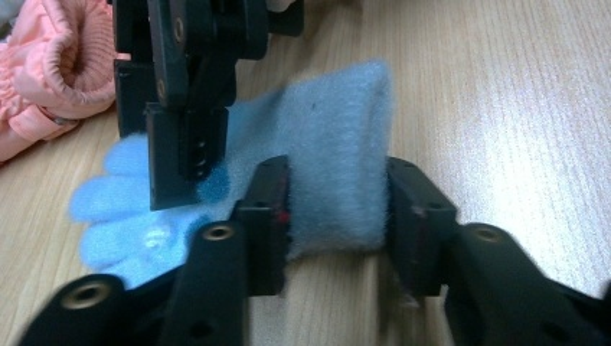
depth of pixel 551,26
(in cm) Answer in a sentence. Along the camera's viewing axis, pixel 551,26 is 12.2 centimetres out.
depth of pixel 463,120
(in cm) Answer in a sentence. Along the camera's viewing axis, pixel 463,120 is 11.7 centimetres out.
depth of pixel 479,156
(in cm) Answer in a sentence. Along the camera's viewing axis, pixel 479,156 is 10.9 centimetres out.
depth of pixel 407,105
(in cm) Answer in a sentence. Along the camera's viewing axis, pixel 407,105 is 12.7 centimetres out.
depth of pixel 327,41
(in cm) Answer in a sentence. Along the camera's viewing axis, pixel 327,41 is 15.7 centimetres out.
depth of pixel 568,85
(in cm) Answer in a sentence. Along the camera's viewing axis, pixel 568,85 is 11.0 centimetres out.
